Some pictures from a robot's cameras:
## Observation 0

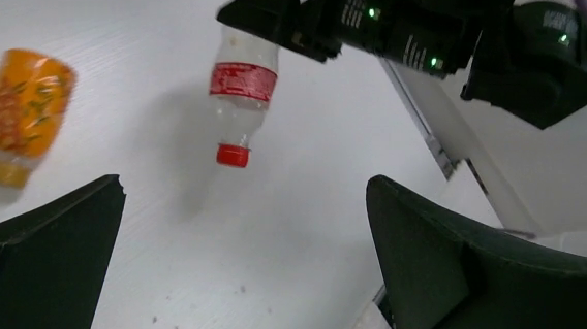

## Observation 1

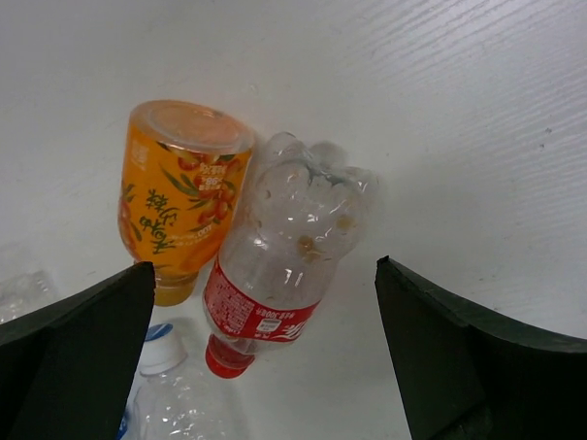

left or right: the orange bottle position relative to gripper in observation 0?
left
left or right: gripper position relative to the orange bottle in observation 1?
right
